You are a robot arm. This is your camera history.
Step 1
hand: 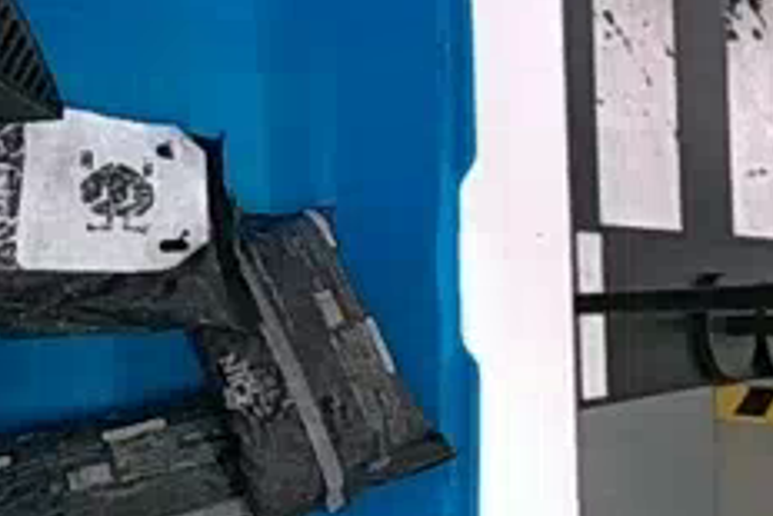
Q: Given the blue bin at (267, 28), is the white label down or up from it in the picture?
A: Down
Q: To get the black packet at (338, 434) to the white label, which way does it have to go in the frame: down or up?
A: Up
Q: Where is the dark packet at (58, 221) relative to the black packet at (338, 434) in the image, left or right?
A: Left
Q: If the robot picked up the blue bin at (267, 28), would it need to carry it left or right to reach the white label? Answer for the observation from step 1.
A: Left
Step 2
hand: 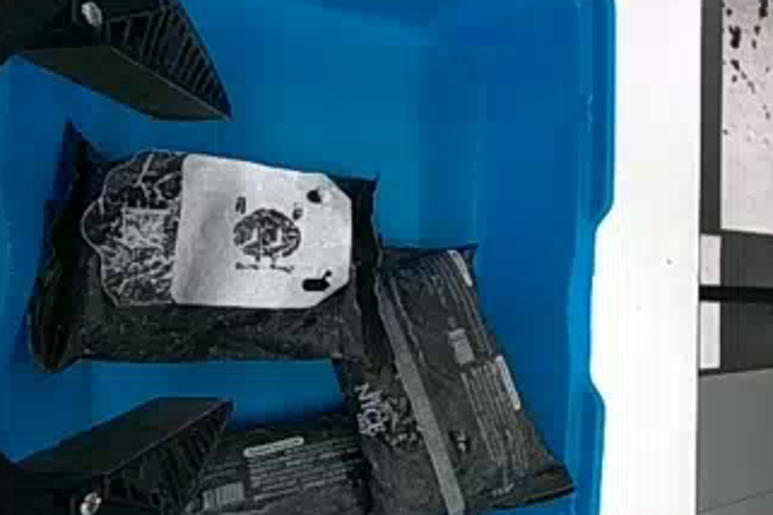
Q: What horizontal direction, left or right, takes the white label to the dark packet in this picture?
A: Right
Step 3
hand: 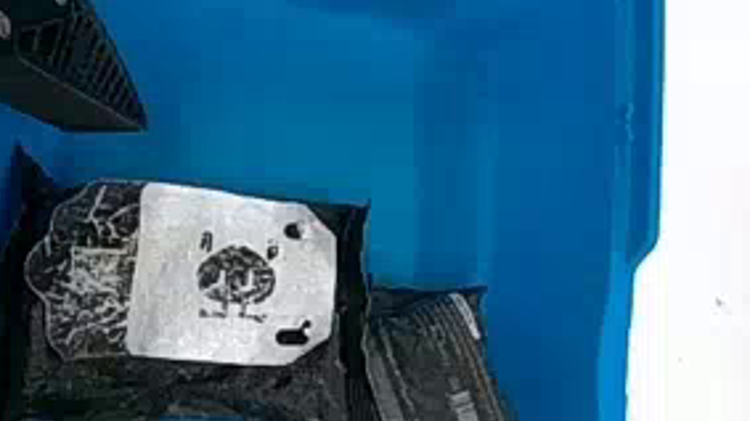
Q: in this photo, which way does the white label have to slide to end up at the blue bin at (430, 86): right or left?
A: Right
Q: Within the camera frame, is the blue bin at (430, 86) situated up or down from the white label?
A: Up
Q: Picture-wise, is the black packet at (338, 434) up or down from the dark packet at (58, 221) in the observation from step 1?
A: Down
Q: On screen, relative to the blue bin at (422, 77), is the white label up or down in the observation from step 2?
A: Down
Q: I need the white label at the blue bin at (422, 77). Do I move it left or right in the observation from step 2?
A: Right
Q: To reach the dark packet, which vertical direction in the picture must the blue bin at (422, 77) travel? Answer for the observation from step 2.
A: Down
